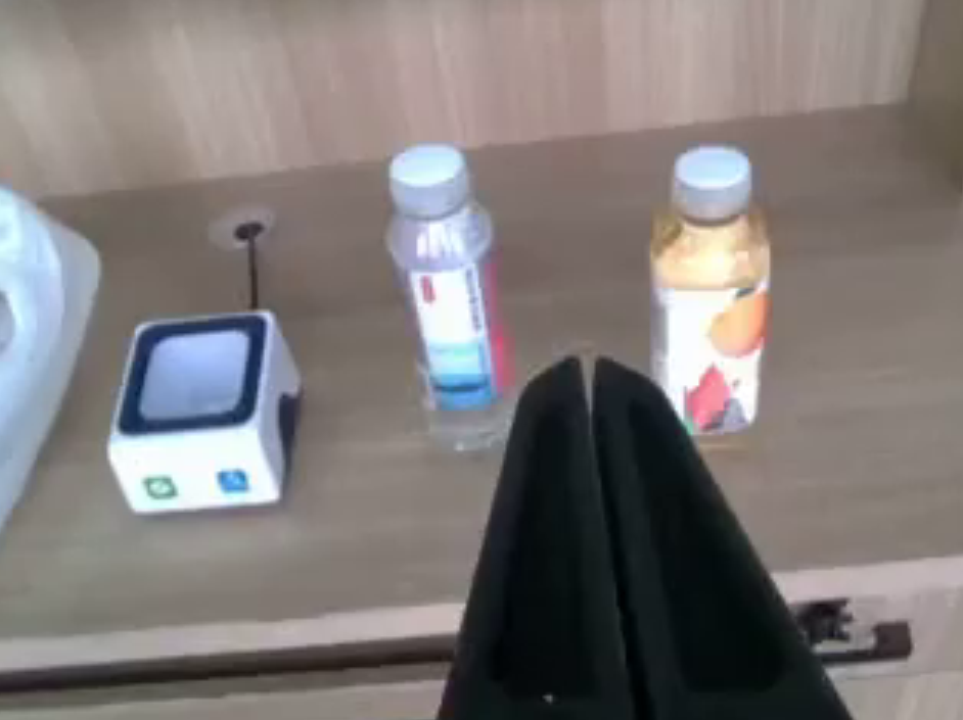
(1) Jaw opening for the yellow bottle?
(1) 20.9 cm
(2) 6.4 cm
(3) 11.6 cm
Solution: 2
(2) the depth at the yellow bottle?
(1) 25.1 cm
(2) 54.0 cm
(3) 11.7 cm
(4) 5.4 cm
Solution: 2
